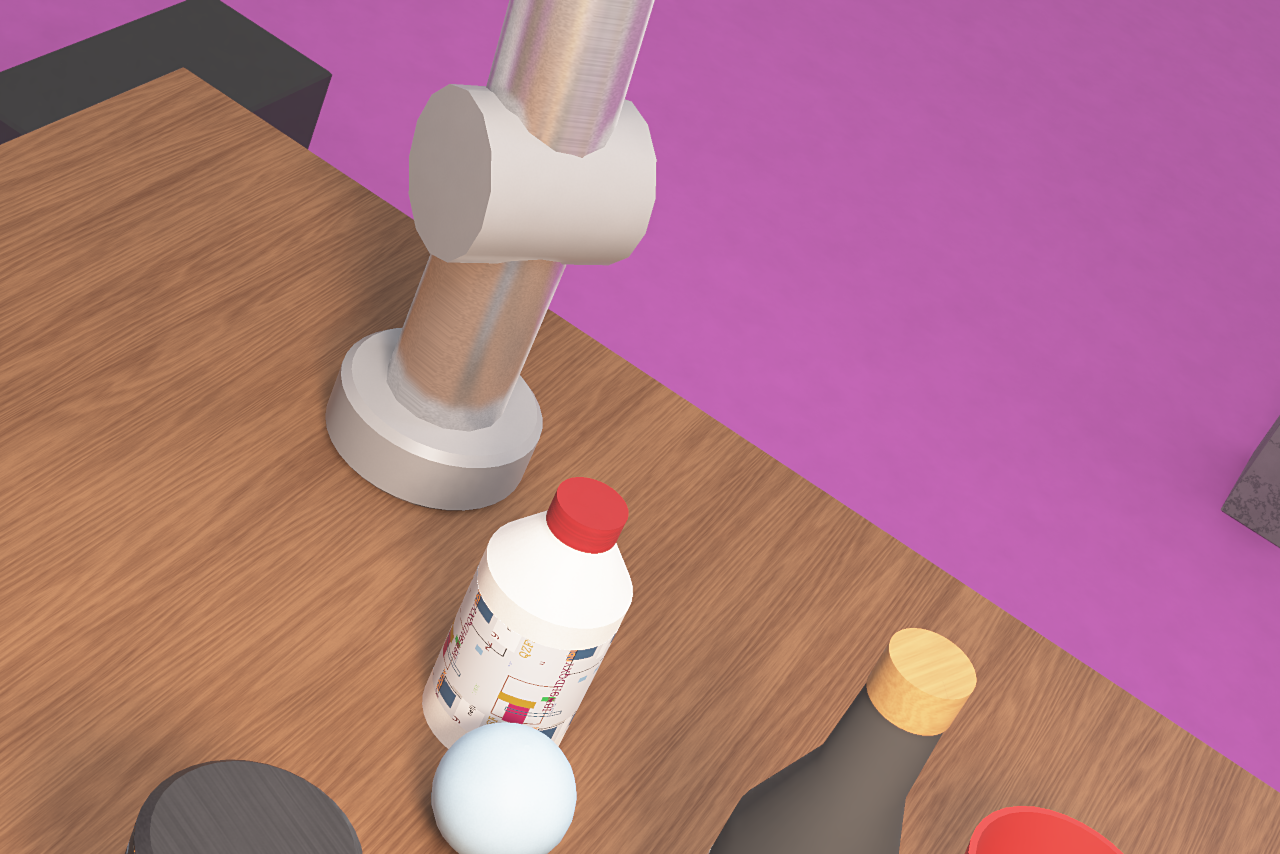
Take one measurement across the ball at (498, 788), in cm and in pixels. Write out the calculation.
Actual size ≈ 5.5 cm
Endpoints: (432, 788), (575, 788)
Size in the image = 575 - 432 = 143 px
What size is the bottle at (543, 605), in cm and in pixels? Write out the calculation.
Actual size ≈ 11.3 cm
Endpoints: (483, 725), (604, 484)
Size in the image = √((604 - 483)² + (725 - 484)²) = 270 px
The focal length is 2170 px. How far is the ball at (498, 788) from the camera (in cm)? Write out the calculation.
Distance = focal length · actual size / size in the image = 2170 · 5.5 / 143 = 83.5 cm
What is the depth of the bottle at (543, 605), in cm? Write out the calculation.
Distance = focal length · actual size / size in the image = 2170 · 11.3 / 270 = 90.8 cm
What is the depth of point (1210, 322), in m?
3.49
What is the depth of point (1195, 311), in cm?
350.3
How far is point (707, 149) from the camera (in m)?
3.32
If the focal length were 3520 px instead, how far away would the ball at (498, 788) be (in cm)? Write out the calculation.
Distance = focal length · actual size / size in the image = 3520 · 5.5 / 143 = 135.4 cm
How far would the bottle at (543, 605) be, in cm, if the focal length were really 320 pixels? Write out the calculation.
Distance = focal length · actual size / size in the image = 320 · 11.3 / 270 = 13.4 cm
